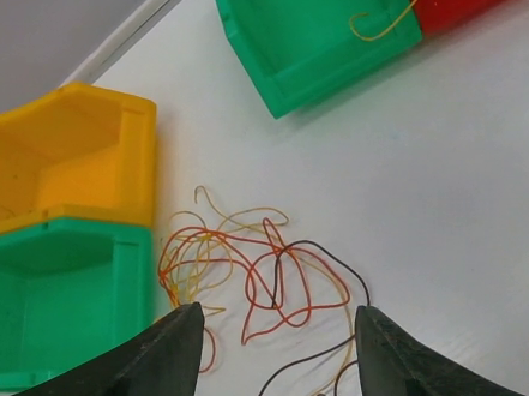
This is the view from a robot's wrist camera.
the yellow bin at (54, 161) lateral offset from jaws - Left by 9 inches
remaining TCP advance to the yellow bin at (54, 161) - 12 inches
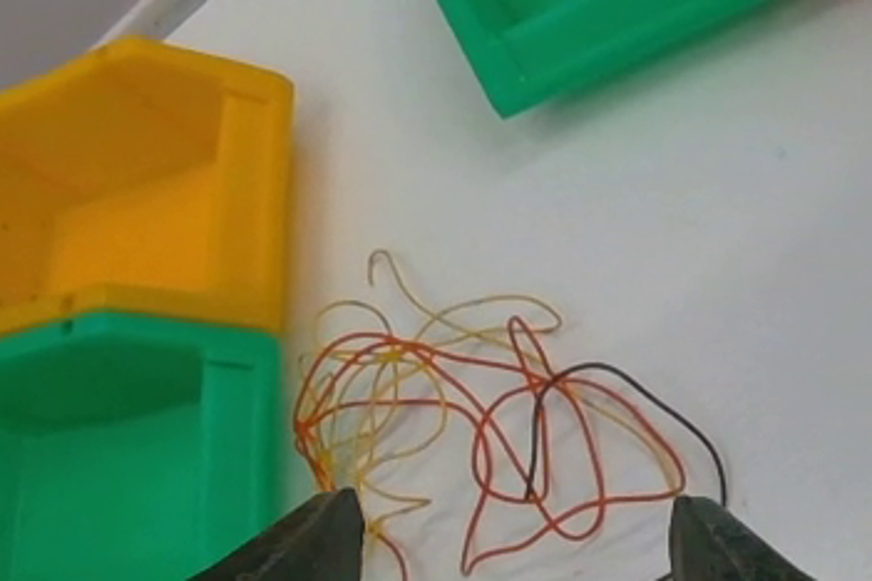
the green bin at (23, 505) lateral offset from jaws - Left by 9 inches
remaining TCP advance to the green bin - 7 inches
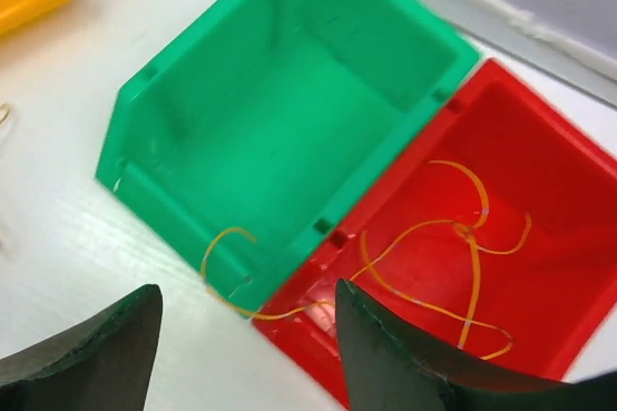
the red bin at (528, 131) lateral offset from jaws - Right by 6 inches
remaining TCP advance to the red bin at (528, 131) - 4 inches
